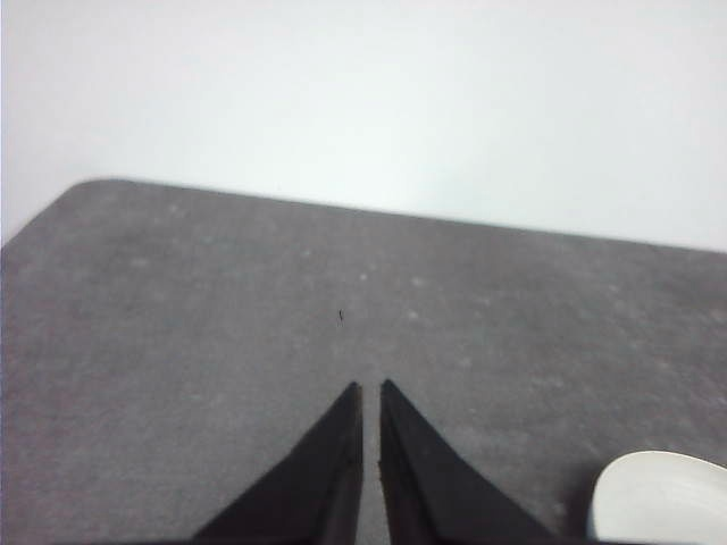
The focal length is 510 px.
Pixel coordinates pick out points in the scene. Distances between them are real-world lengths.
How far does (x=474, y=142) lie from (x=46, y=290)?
54.5 centimetres

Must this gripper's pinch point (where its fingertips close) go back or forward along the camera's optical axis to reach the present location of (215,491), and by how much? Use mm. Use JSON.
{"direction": "forward", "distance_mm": 204}

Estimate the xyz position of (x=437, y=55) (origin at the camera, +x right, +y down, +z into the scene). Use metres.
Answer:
(0.084, -0.277, 0.657)

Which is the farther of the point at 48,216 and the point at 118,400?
the point at 48,216

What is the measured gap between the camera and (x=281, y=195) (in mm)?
738

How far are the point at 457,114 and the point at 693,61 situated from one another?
32.2 centimetres

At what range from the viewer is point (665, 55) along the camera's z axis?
2.237 feet

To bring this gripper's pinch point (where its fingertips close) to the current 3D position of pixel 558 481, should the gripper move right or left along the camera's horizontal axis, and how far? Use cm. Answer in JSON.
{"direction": "right", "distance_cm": 13.6}

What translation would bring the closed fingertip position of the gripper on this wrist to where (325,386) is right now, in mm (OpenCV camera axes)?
(-39, 64, 303)

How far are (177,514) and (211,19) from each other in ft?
1.79

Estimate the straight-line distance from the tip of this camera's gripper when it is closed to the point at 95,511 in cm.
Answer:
26.6

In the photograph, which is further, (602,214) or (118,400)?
(602,214)

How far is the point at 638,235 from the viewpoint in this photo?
83.3 cm

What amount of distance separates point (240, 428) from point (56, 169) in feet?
1.69

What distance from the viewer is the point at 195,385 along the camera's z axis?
0.40m

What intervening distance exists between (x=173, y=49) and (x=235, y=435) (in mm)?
488

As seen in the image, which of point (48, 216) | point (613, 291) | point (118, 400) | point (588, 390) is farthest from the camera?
point (613, 291)

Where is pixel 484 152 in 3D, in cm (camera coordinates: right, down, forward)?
(16.0, -17.1, 73.3)

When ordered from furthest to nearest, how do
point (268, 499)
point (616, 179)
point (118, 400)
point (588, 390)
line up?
point (616, 179) > point (588, 390) > point (118, 400) > point (268, 499)

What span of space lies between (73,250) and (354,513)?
536 millimetres

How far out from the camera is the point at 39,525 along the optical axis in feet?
0.95

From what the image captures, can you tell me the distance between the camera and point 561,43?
0.66 metres

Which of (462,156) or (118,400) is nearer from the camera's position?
(118,400)

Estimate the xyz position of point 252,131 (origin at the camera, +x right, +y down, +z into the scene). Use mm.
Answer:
(-158, -189, 686)

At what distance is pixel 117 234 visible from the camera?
1.917 feet

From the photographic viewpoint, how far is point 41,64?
0.62 m

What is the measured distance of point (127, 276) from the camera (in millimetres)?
518
